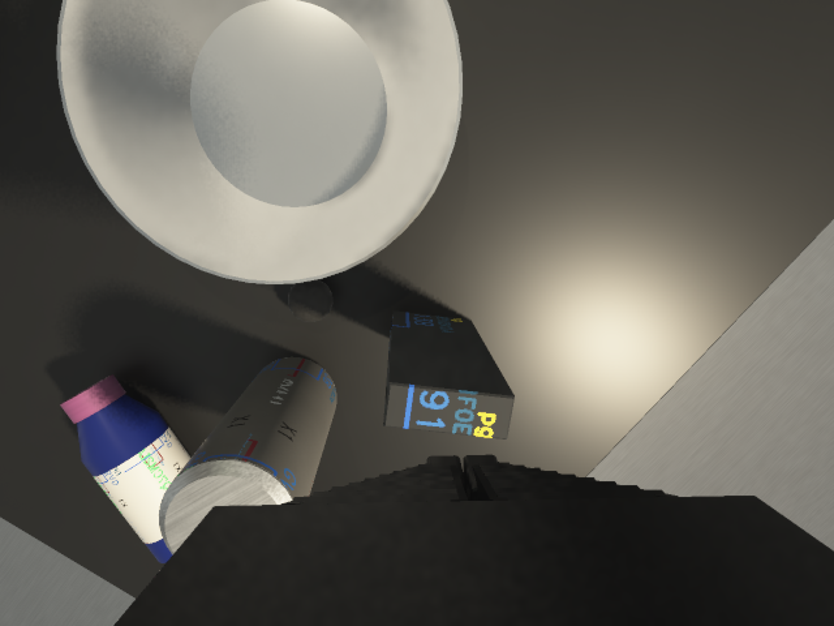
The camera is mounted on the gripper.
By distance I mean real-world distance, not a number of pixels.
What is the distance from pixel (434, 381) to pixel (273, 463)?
7.1cm
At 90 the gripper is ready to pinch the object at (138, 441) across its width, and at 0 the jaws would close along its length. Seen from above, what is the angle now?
63 degrees
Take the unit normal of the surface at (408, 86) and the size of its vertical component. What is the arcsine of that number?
37 degrees
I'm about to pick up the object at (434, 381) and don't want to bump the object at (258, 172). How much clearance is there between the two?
3.9cm
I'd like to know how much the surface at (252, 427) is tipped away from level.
90 degrees
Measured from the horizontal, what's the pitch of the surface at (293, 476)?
90 degrees
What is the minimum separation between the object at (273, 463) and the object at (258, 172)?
5.4cm
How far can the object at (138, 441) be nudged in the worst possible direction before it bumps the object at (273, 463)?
4.4cm
